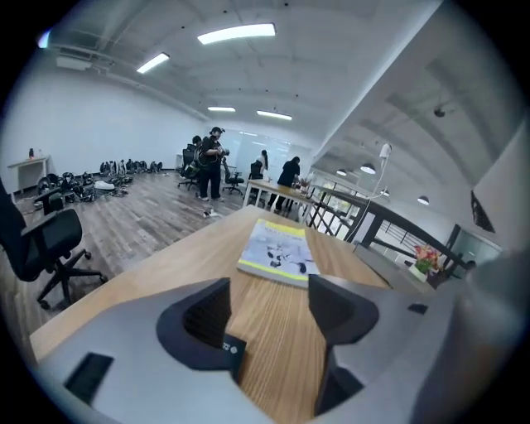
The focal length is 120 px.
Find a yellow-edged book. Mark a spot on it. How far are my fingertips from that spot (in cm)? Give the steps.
Where the fingertips would meet: at (275, 271), depth ≈ 11.0 cm
Yellow-edged book: at (278, 249), depth ≈ 33.0 cm
Forward = object depth - fingertip depth = 33.0 - 11.0 = 22.0 cm
Right of the fingertips ≈ 2.3 cm
Down from the fingertips ≈ 4.4 cm
Distance = √(forward² + right² + down²) = √(22.0² + 2.3² + 4.4²) = 22.6 cm
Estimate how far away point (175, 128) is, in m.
3.694
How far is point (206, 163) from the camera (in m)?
2.241
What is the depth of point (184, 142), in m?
4.418
